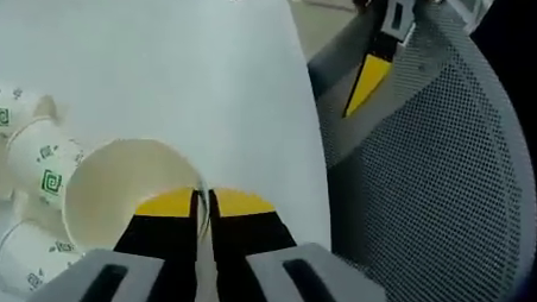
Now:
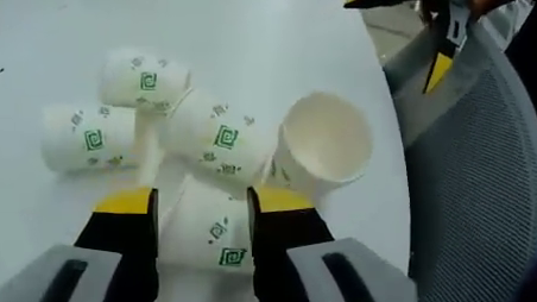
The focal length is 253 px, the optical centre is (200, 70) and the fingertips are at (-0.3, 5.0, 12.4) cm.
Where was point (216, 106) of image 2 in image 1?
[44, 148]
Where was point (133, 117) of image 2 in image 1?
out of view
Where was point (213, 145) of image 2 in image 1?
[41, 190]
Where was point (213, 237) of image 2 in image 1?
[30, 285]
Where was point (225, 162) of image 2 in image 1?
[56, 206]
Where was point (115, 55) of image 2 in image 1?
out of view
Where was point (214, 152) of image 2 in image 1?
[45, 197]
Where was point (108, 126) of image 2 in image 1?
out of view
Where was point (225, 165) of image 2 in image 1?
[57, 211]
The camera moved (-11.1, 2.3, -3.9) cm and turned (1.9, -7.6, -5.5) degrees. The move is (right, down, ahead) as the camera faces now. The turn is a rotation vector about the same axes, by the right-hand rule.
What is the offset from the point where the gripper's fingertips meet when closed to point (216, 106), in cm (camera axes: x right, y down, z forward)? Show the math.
Same point in image 1: (44, 148)
Lens distortion: too large to triangulate
Depth ~ 20.6 cm
Right of the camera = (x - centre x) * depth / focal length = (216 - 200) * 20.6 / 253 = 1.3 cm
Down from the camera = (y - centre y) * depth / focal length = (106 - 70) * 20.6 / 253 = 2.9 cm
From the fingertips = (right, down, depth) - fingertips = (1.3, 2.9, 20.6) - (-0.3, 5.0, 12.4) = (1.6, -2.1, 8.2) cm
Would the fingertips close on that exact spot? no
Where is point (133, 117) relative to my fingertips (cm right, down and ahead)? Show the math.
Same point in image 1: out of view, so can't triangulate
Depth ~ 21.0 cm
Right of the camera ~ -5.8 cm
Down from the camera ~ 4.0 cm
From the fingertips = (right, down, depth) - fingertips = (-5.8, 4.0, 21.0) - (-0.3, 5.0, 12.4) = (-5.5, -1.0, 8.6) cm
Would the fingertips close on that exact spot? no
